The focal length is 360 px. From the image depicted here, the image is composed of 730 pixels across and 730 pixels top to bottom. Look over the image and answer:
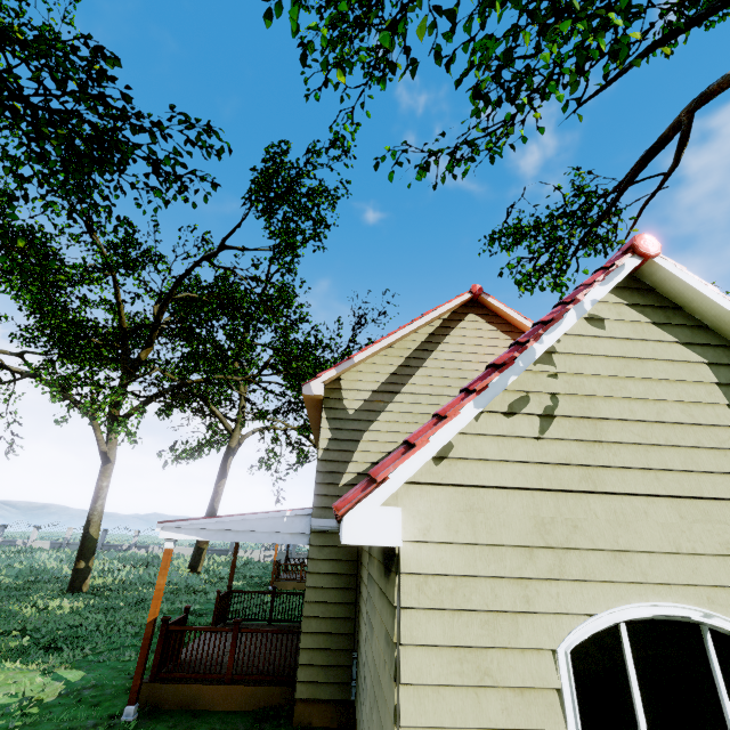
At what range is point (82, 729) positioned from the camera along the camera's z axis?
6.07 m

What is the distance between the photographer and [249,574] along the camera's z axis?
2512 centimetres

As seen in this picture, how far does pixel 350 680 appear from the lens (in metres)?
6.75

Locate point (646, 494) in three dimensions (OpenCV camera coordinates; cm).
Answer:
(275, 127, 358)

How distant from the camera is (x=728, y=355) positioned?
4.30 meters

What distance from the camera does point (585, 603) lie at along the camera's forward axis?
10.3ft

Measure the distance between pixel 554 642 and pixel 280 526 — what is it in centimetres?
596

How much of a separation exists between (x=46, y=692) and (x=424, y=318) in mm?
11192

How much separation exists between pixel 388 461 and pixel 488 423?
3.82 feet

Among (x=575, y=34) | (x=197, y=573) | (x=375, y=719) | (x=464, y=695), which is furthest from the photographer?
(x=197, y=573)

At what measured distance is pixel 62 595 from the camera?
16.0m

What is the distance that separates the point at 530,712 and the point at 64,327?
2684 centimetres

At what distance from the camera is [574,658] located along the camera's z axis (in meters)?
3.01

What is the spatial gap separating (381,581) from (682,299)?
4.90m

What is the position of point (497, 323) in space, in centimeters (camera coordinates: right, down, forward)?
(371, -116, 1020)

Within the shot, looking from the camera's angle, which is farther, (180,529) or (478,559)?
(180,529)

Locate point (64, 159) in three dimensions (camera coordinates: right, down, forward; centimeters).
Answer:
(-403, -276, 489)

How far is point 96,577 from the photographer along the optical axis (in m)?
19.3

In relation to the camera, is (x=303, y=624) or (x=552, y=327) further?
(x=303, y=624)

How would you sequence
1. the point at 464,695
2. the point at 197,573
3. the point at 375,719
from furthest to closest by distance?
the point at 197,573 → the point at 375,719 → the point at 464,695

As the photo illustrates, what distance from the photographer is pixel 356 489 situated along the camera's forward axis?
3.25 metres

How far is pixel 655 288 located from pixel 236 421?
92.8 feet
